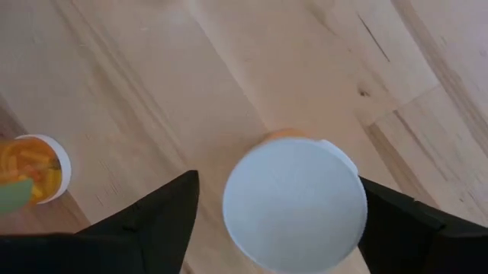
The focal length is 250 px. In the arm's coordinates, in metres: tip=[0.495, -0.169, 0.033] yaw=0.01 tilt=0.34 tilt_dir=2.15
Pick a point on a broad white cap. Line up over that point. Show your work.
Broad white cap: pixel (293, 202)
Spot straight below the gripper: (271, 179)
Offset right in the image: about 0.010 m
Offset up in the image: about 0.002 m
Image right, in the arm's axes = (cos(yaw), sin(yaw)) = (cos(0.01), sin(0.01)) = (1.000, 0.010)
Image up, in the arm's axes = (-sin(yaw), cos(yaw)) = (-0.010, 1.000)
Move = offset right * image right + offset up * image up = 0.010 * (1.000, 0.010) + 0.002 * (-0.010, 1.000) = (0.010, 0.002) m
New position = tip + move = (0.495, -0.169) + (0.010, 0.002) = (0.505, -0.167) m
Length of the move = sqrt(0.010^2 + 0.002^2) = 0.010 m
Already lined up (within 0.02 m)? 0.010 < 0.02, so yes
